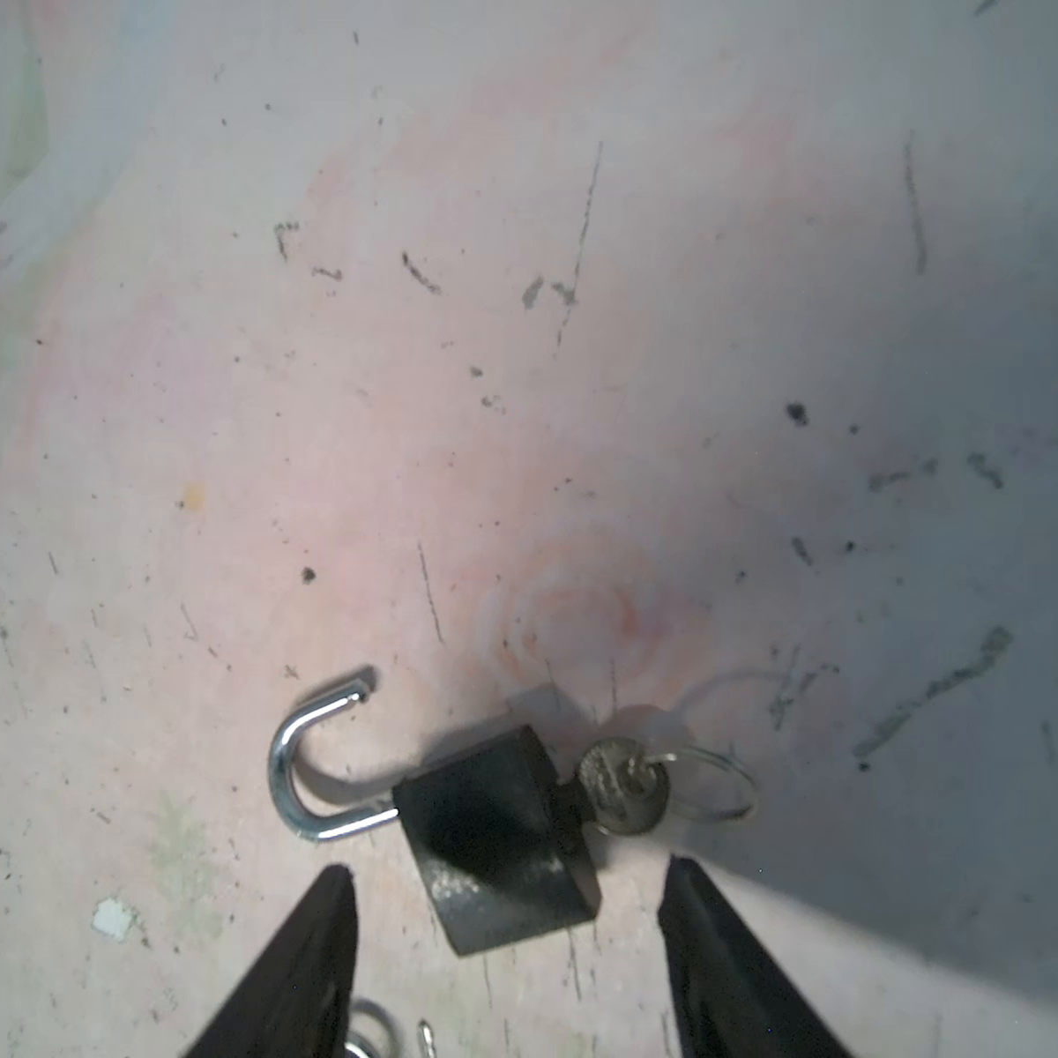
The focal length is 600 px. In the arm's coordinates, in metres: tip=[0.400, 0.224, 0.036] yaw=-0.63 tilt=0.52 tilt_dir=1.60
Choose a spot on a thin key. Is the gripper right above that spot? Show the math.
Thin key: pixel (624, 784)
Where the gripper would land: (511, 865)
Error right in the image ≈ 0.018 m
Error up in the image ≈ 0.012 m
Image right, in the arm's axes = (cos(yaw), sin(yaw)) = (cos(-0.63), sin(-0.63)) = (0.808, -0.589)
Image up, in the arm's axes = (-sin(yaw), cos(yaw)) = (0.589, 0.808)
Move = error right × image right + error up × image up = 0.018 × (0.808, -0.589) + 0.012 × (0.589, 0.808) = (0.022, -0.001) m
Goal = tip + move = (0.400, 0.224) + (0.022, -0.001) = (0.422, 0.223) m
Distance to move = √(0.022² + (-0.001)²) = 0.022 m
Lined up (within 0.02 m)? 0.022 ≥ 0.02, so no
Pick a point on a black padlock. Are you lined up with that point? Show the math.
Black padlock: pixel (489, 813)
Where the gripper would land: (511, 865)
Error right in the image ≈ -0.004 m
Error up in the image ≈ 0.008 m
Image right, in the arm's axes = (cos(yaw), sin(yaw)) = (cos(-0.63), sin(-0.63)) = (0.808, -0.589)
Image up, in the arm's axes = (-sin(yaw), cos(yaw)) = (0.589, 0.808)
Move = error right × image right + error up × image up = -0.004 × (0.808, -0.589) + 0.008 × (0.589, 0.808) = (0.001, 0.009) m
Goal = tip + move = (0.400, 0.224) + (0.001, 0.009) = (0.401, 0.233) m
Distance to move = √(0.001² + 0.009²) = 0.009 m
Lined up (within 0.02 m)? 0.009 < 0.02, so yes
